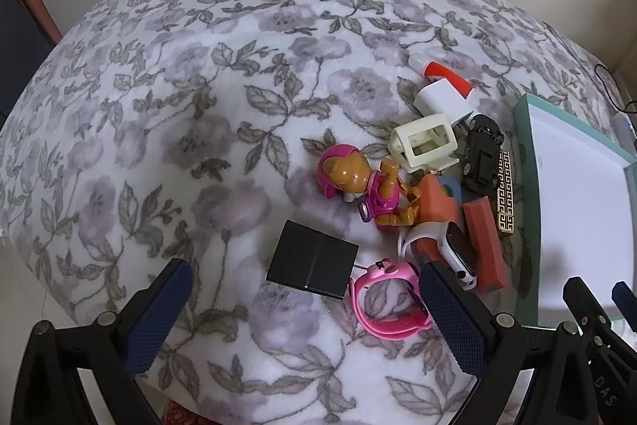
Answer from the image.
### which is nearer, the floral blanket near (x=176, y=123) or the black square
A) the floral blanket B) the black square
B) the black square

### Give me the width of the black square, please.
A) 4.5 inches B) 2.0 inches C) 6.9 inches D) 3.0 inches
B) 2.0 inches

### Guess how far the pink watch is from the lens.
A) 11.2 inches B) 6.3 inches
B) 6.3 inches

